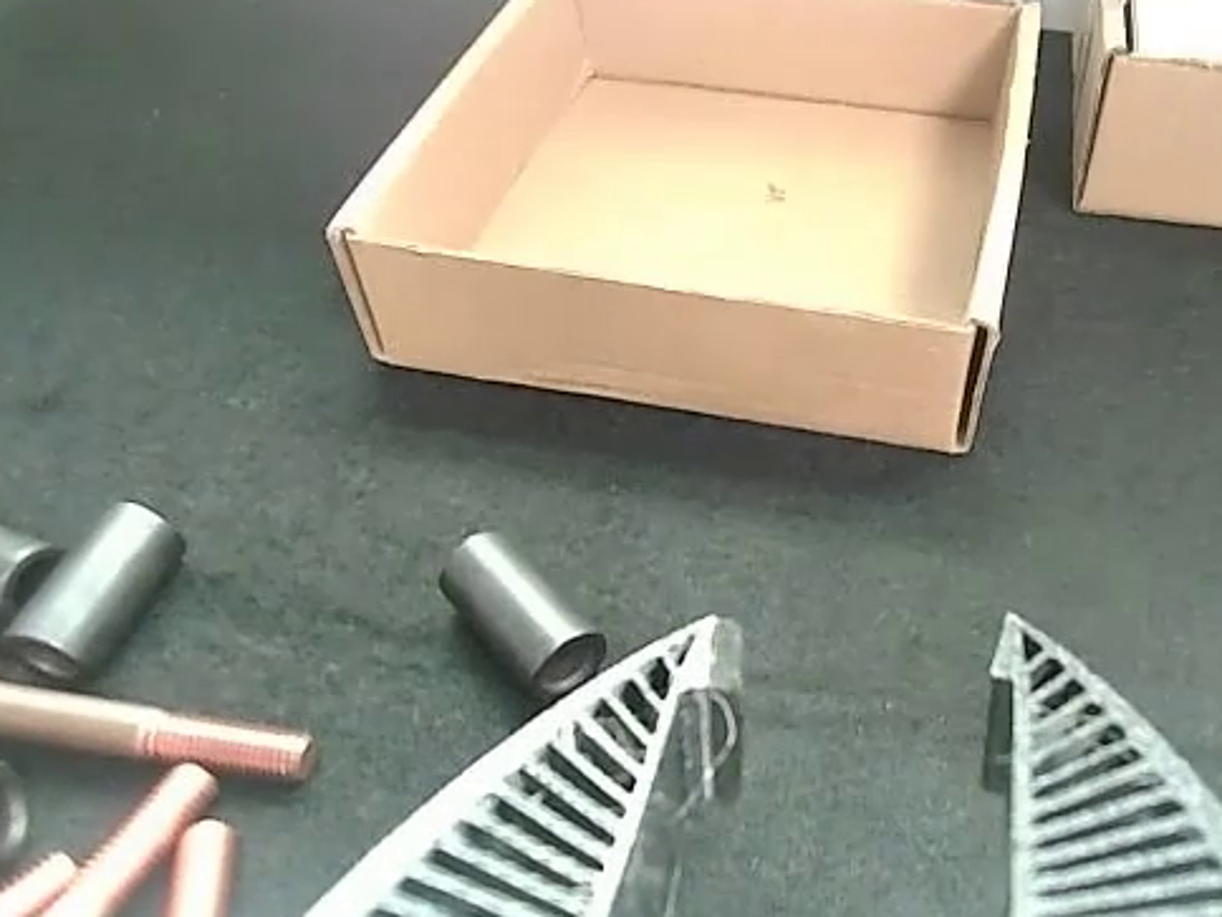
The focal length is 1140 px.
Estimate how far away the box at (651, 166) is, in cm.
28.3
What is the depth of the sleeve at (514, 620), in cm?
22.5
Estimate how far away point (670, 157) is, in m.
0.353
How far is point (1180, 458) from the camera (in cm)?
27.8
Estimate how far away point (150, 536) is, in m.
0.239
